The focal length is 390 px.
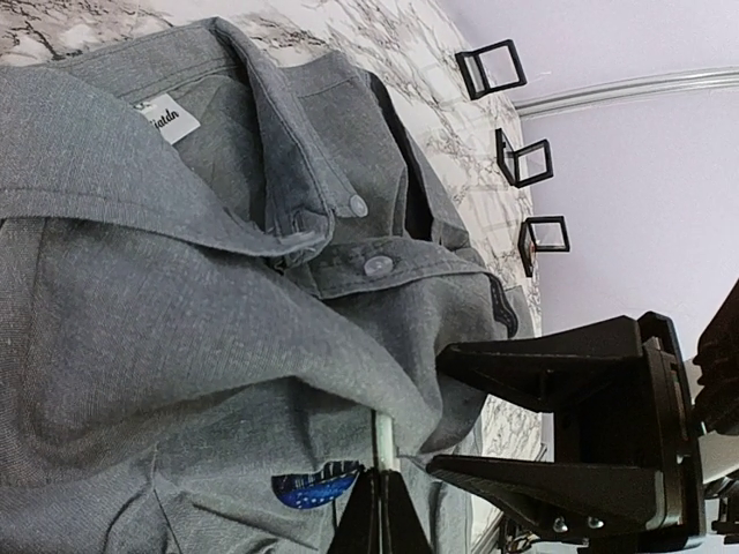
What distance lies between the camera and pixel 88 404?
0.298 ft

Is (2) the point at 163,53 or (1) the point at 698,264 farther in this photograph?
(1) the point at 698,264

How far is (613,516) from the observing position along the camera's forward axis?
3.61 inches

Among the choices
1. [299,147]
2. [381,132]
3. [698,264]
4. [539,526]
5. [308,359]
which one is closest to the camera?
[308,359]

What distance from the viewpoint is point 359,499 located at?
7.7 centimetres

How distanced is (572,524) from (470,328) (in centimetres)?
9.3

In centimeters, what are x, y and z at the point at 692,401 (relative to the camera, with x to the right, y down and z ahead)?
(13.5, 5.0, 12.4)

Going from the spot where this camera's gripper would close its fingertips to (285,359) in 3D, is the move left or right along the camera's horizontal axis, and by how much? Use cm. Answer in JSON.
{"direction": "left", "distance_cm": 2.4}

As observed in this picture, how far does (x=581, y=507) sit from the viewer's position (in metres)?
0.10

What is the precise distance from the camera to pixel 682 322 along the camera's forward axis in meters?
0.58

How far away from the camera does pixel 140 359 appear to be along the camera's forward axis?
95mm

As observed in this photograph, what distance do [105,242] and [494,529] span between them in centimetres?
54.9

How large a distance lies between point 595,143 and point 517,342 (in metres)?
0.76

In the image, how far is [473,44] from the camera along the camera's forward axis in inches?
21.01

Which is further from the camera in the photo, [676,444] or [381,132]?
[381,132]

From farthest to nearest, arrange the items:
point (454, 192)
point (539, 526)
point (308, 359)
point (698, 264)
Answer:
1. point (698, 264)
2. point (454, 192)
3. point (539, 526)
4. point (308, 359)

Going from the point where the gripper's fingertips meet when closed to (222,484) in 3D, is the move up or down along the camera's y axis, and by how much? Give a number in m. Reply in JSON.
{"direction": "down", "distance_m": 0.030}

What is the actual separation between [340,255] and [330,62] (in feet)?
0.46

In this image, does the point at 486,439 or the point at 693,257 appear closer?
the point at 486,439

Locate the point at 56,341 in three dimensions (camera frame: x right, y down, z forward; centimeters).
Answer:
(-9.3, 1.6, 8.6)

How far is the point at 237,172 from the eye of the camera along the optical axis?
163 millimetres

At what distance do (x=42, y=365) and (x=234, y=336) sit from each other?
64 mm

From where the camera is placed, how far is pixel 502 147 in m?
0.55

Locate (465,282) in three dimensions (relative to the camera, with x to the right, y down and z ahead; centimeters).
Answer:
(3.8, -0.1, 16.2)

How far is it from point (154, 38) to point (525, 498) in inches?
9.75

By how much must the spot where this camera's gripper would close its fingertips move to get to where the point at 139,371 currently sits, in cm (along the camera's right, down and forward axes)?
(-6.9, -2.8, 0.3)

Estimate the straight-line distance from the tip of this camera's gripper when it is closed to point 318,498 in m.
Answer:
0.10
